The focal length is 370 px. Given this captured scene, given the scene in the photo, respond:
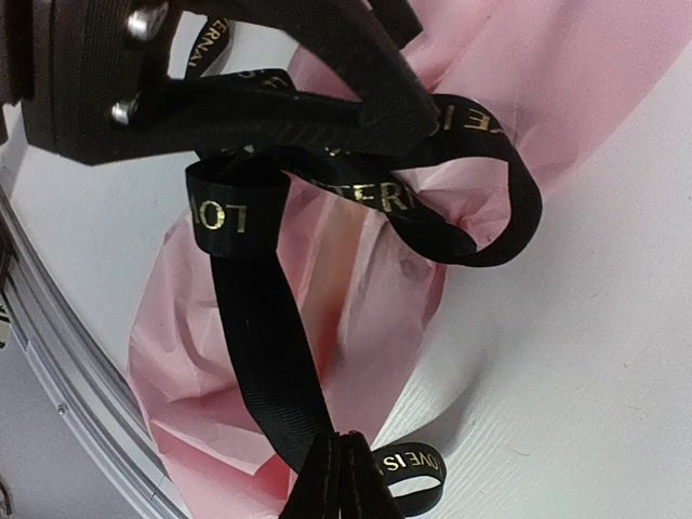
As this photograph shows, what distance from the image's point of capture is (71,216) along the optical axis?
282 mm

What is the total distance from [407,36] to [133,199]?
0.23 metres

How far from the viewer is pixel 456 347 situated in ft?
0.60

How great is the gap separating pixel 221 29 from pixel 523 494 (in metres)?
0.36

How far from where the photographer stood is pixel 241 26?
230 mm

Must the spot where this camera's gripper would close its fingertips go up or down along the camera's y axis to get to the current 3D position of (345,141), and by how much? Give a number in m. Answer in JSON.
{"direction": "up", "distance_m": 0.078}

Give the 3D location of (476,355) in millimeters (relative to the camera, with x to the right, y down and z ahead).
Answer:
(71, 49, 179)

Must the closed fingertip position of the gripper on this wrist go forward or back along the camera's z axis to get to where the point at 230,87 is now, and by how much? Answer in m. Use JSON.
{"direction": "back", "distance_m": 0.021}

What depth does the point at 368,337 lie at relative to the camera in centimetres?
13.0

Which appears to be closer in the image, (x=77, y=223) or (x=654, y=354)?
(x=654, y=354)

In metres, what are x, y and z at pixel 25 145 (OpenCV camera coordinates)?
(-0.382, -0.140, 0.328)

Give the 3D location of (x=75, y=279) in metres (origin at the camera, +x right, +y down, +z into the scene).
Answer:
(-0.237, 0.017, 0.278)

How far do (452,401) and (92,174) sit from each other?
32.8cm

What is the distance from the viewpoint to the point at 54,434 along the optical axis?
277 millimetres

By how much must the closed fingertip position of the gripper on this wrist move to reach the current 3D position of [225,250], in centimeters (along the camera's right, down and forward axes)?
(-4.2, -5.5, 3.2)

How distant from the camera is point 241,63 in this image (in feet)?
0.74

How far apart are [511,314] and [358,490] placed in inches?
5.49

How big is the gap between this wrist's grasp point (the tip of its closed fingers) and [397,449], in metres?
0.10

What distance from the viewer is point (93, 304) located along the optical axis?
0.27 meters

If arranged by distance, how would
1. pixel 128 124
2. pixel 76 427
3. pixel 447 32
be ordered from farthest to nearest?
pixel 76 427
pixel 447 32
pixel 128 124

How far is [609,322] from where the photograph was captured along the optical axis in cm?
15.7

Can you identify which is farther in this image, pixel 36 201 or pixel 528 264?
pixel 36 201

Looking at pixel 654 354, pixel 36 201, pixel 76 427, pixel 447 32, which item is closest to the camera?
pixel 447 32

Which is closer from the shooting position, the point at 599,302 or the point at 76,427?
the point at 599,302

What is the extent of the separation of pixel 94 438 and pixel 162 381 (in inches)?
6.82

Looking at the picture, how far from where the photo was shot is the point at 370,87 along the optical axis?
0.216 feet

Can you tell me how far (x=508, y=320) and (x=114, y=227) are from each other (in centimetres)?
28.5
